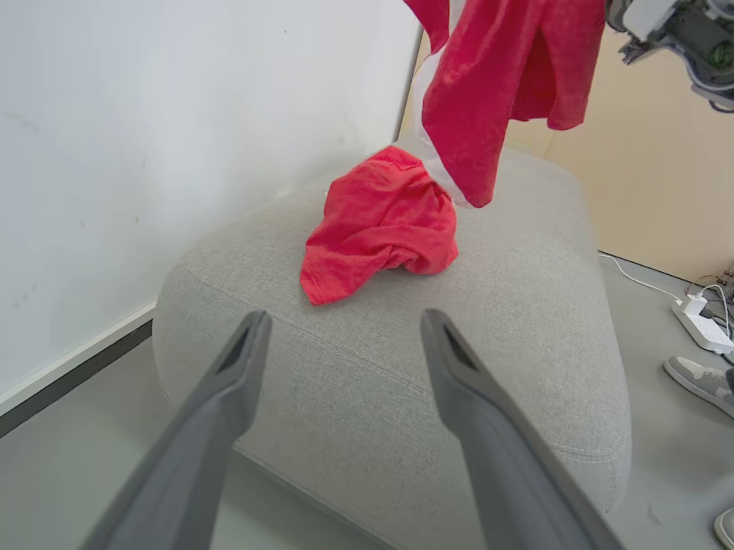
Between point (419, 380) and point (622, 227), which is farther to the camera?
point (622, 227)

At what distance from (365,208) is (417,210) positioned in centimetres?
6.0

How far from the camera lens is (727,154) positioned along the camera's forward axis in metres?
1.348

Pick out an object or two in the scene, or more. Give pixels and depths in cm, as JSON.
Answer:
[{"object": "grey seat", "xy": [351, 396], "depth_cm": 36.2}]

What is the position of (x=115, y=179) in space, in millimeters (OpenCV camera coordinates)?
(-386, -149, 544)

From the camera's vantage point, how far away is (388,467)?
1.194 feet

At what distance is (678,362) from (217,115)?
124.6 cm

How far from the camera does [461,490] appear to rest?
13.51 inches

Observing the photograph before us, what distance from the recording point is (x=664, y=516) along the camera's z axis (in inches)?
25.50

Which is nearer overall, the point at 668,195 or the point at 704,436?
the point at 704,436

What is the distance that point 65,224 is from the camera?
495 millimetres

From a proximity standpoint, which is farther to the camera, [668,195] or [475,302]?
[668,195]

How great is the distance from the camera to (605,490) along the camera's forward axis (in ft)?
1.103

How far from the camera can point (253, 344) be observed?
9.2 cm

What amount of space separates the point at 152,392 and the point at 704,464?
110.0 centimetres

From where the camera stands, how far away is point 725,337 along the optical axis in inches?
45.79

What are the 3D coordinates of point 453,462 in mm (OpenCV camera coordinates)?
(79, 173, 341)

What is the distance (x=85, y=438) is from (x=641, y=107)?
1.851 m
